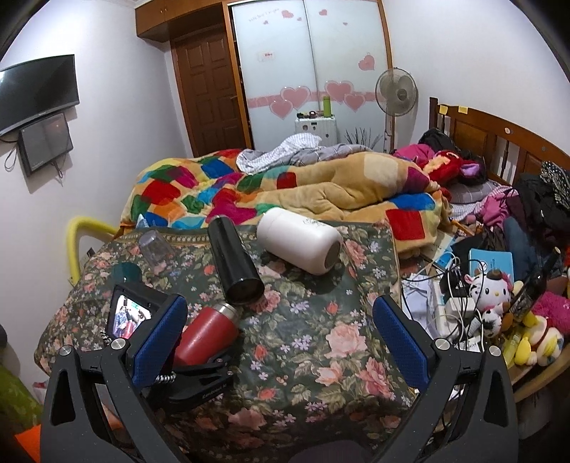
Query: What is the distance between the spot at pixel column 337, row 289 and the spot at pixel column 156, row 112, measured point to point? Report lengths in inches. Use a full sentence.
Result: A straight line from the spot at pixel column 337, row 289 to the spot at pixel column 156, row 112 would be 100.7 in long.
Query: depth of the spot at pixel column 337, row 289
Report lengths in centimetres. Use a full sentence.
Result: Relative to the camera, the spot at pixel column 337, row 289 sits at a depth of 32.6 cm.
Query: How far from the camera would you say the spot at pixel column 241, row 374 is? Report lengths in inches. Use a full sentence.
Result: Relative to the camera, the spot at pixel column 241, row 374 sits at a depth of 9.5 in.
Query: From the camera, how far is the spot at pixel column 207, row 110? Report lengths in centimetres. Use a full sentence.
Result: In this image, the depth of the spot at pixel column 207, row 110 is roughly 232.5 cm.
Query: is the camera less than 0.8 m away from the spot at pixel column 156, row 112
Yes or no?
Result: no
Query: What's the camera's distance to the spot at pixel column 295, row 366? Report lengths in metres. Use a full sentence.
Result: From the viewpoint of this photo, the spot at pixel column 295, row 366 is 0.241 m away.
